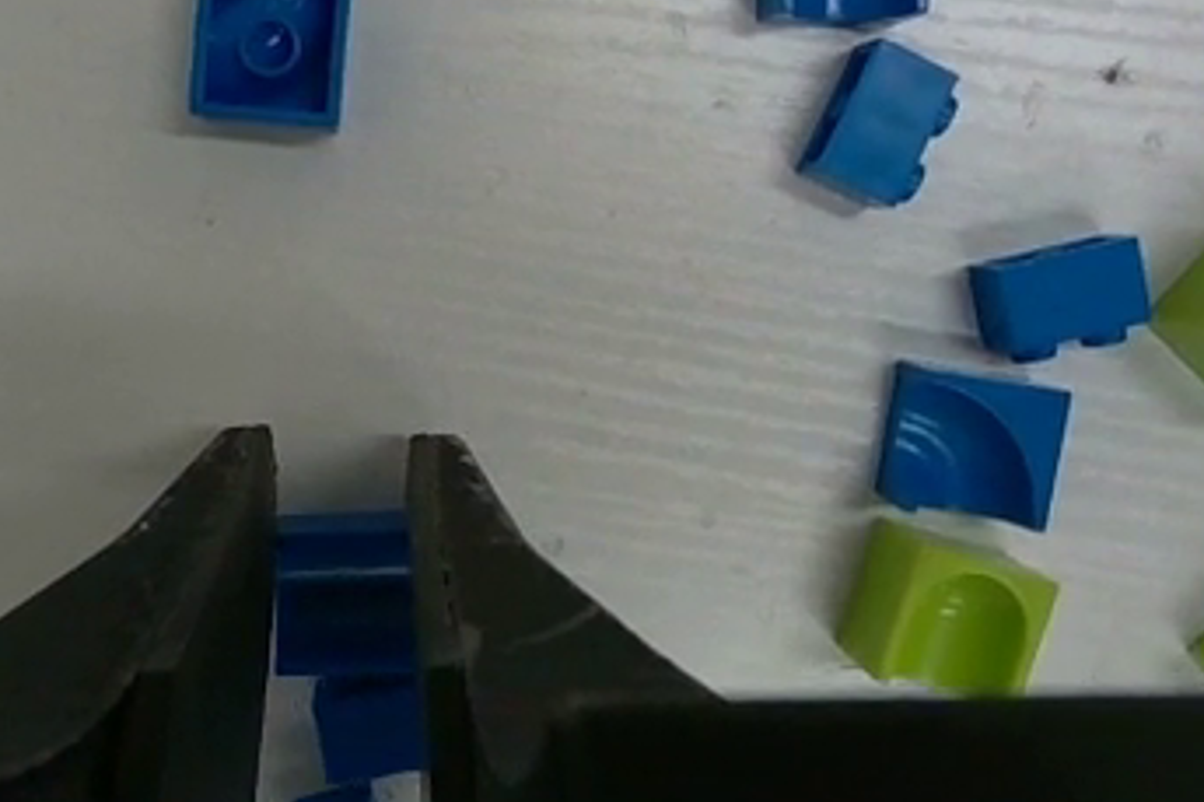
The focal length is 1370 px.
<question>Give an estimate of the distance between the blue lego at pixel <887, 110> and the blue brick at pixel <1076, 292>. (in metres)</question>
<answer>0.03 metres.</answer>
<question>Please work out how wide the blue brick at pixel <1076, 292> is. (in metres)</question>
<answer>0.01 metres.</answer>
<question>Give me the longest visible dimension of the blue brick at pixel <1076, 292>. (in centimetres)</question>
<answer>2 centimetres.</answer>
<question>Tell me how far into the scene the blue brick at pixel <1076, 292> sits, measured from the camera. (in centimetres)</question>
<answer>15 centimetres.</answer>
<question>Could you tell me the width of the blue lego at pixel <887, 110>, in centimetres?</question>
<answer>1 centimetre.</answer>
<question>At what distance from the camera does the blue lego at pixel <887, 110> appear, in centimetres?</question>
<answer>14 centimetres.</answer>
